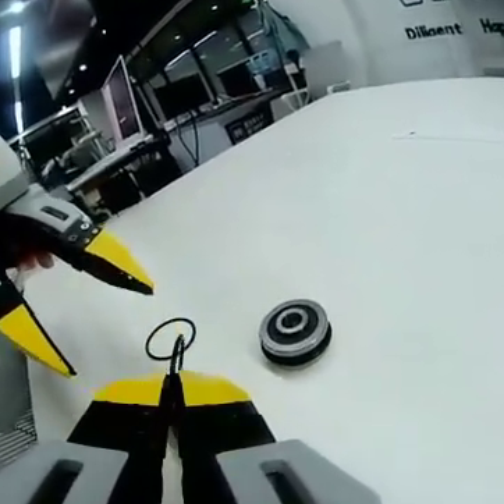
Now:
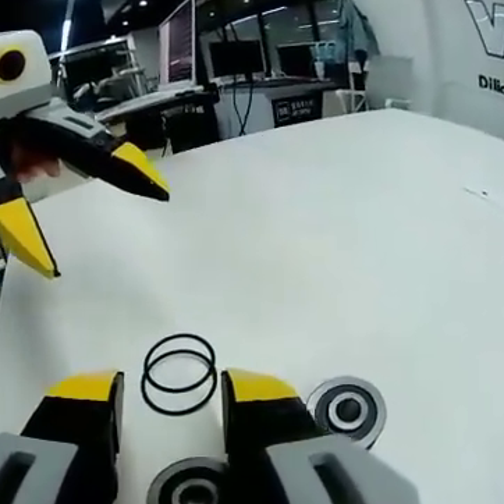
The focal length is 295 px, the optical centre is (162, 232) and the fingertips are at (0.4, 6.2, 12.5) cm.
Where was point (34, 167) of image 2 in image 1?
[32, 256]
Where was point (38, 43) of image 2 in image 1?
out of view
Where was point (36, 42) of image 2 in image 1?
out of view
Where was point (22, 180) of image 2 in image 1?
[25, 269]
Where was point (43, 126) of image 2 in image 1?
[25, 221]
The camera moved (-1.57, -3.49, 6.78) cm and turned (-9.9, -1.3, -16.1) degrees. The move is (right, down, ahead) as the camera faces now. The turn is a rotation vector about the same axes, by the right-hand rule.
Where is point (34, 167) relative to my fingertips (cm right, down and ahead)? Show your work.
Same point in image 1: (32, 256)
Lens distortion: too large to triangulate
Estimated depth ≈ 22.5 cm
Right of the camera ≈ -10.7 cm
Down from the camera ≈ -5.4 cm
Offset = (right, down, depth) − fingertips = (-10.7, -5.4, 22.5) − (0.4, 6.2, 12.5) = (-11.1, -11.6, 10.0) cm
Is that point where the fingertips would close? no
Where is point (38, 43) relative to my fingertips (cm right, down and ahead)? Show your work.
Same point in image 1: out of view, so can't triangulate
Estimated depth ≈ 16.7 cm
Right of the camera ≈ -9.0 cm
Down from the camera ≈ -13.6 cm
Offset = (right, down, depth) − fingertips = (-9.0, -13.6, 16.7) − (0.4, 6.2, 12.5) = (-9.4, -19.8, 4.2) cm
Is that point where the fingertips would close? no
